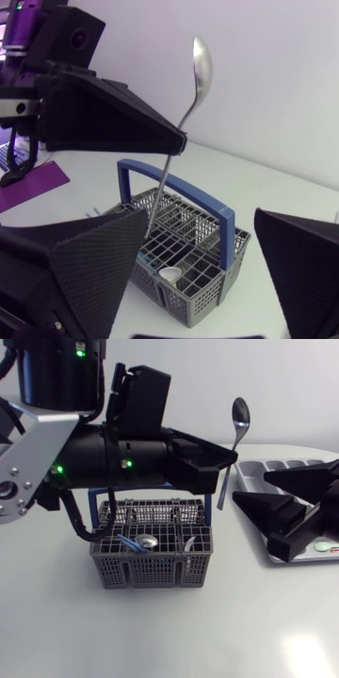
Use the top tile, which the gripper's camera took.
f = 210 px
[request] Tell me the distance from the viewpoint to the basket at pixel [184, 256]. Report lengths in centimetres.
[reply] Roughly 28.9 centimetres.
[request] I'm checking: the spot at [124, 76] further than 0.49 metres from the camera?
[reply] yes
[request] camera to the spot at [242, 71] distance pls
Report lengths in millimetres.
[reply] That's 685 millimetres.
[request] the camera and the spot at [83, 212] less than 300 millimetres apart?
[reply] no
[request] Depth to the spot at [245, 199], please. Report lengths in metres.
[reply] The camera is 0.575 metres from the spot at [245, 199].
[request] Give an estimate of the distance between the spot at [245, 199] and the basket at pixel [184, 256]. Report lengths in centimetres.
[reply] Estimated: 34.8 centimetres.
